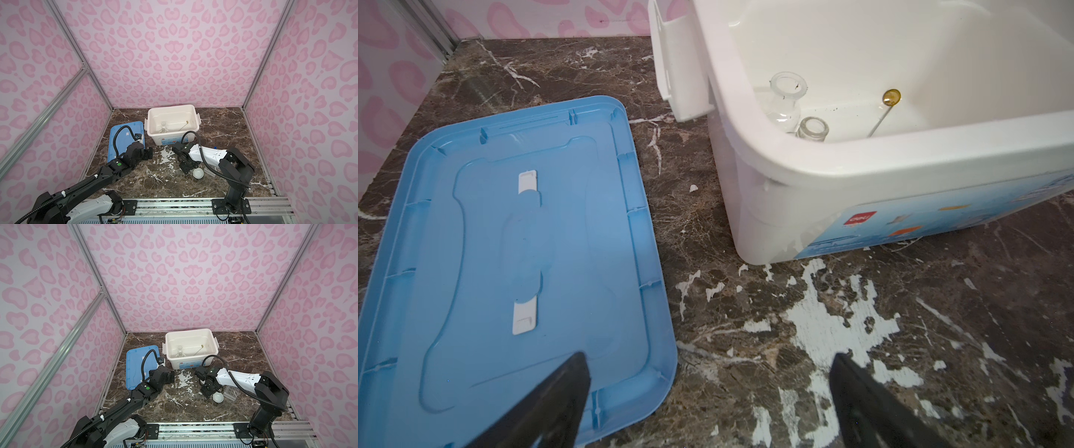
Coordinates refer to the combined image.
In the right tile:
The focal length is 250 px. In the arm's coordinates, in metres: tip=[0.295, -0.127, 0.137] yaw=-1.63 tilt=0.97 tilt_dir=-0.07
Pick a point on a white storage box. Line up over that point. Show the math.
White storage box: at (862, 163)
Where the gripper would land: (701, 370)
Offset right in the picture ~ 0.051 m
Offset up in the picture ~ 0.055 m
Picture right, in the arm's axes = (cos(yaw), sin(yaw)) = (cos(-1.63), sin(-1.63)) = (-0.059, -0.998)
Picture up, in the arm's axes = (-sin(yaw), cos(yaw)) = (0.998, -0.059)
Move = offset right * picture right + offset up * picture up = 0.051 * (-0.059, -0.998) + 0.055 * (0.998, -0.059) = (0.052, -0.054) m
Goal = tip + move = (0.295, -0.127) + (0.052, -0.054) = (0.347, -0.181) m
Length of the move = sqrt(0.052**2 + (-0.054)**2) = 0.075 m
Already lined up (within 0.02 m)? 0.075 >= 0.02, so no
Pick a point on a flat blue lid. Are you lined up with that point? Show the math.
Flat blue lid: at (513, 252)
Where the gripper would land: (701, 370)
Offset right in the picture ~ -0.184 m
Offset up in the picture ~ 0.097 m
Picture right, in the arm's axes = (cos(yaw), sin(yaw)) = (cos(-1.63), sin(-1.63)) = (-0.059, -0.998)
Picture up, in the arm's axes = (-sin(yaw), cos(yaw)) = (0.998, -0.059)
Move = offset right * picture right + offset up * picture up = -0.184 * (-0.059, -0.998) + 0.097 * (0.998, -0.059) = (0.108, 0.178) m
Goal = tip + move = (0.295, -0.127) + (0.108, 0.178) = (0.403, 0.051) m
Length of the move = sqrt(0.108**2 + 0.178**2) = 0.208 m
Lined up (within 0.02 m)? 0.208 >= 0.02, so no
